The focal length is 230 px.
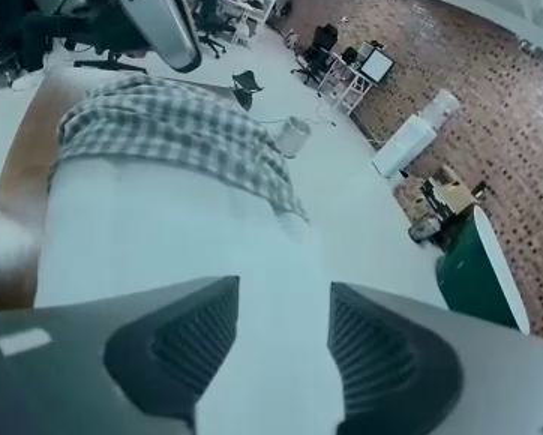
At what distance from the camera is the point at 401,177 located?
2.441 m

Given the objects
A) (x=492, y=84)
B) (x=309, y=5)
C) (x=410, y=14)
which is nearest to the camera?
(x=492, y=84)

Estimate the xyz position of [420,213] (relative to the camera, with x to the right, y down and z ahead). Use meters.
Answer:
(1.599, 0.014, 2.169)

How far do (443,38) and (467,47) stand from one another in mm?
396

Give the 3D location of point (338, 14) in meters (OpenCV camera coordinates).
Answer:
(1.378, -4.213, 3.423)

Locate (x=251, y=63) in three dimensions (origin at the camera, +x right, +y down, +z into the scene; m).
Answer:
(-0.342, -2.295, 2.909)

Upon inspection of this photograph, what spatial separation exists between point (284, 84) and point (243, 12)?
4.628 feet

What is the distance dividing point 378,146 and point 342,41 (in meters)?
2.417

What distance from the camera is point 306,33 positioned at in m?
4.330

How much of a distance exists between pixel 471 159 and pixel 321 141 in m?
1.756

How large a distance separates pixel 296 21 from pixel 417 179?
559.0 cm

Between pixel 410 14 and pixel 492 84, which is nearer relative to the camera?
pixel 492 84

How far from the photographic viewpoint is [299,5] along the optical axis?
4581mm

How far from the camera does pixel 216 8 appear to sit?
199.1cm

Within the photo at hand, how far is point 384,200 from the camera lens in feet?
7.537

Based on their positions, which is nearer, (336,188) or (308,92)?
(336,188)

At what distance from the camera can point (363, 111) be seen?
3.182 meters

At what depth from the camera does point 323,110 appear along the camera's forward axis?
299.8cm

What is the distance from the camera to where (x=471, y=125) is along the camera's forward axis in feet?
6.111

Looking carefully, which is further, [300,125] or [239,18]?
[239,18]

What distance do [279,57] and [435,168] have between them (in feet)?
11.489

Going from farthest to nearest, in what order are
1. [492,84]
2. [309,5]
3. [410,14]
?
[309,5]
[410,14]
[492,84]

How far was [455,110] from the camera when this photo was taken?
1886 mm
